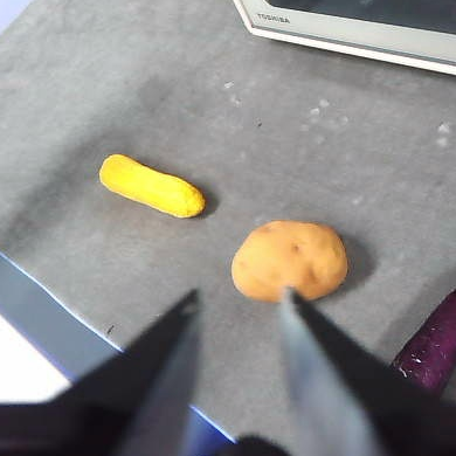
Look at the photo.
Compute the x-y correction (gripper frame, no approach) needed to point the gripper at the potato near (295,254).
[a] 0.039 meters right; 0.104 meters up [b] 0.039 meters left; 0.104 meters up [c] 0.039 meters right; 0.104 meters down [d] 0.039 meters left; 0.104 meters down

[c] 0.039 meters right; 0.104 meters down

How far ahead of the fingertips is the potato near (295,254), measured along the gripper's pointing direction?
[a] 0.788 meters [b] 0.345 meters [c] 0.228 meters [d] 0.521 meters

[c] 0.228 meters

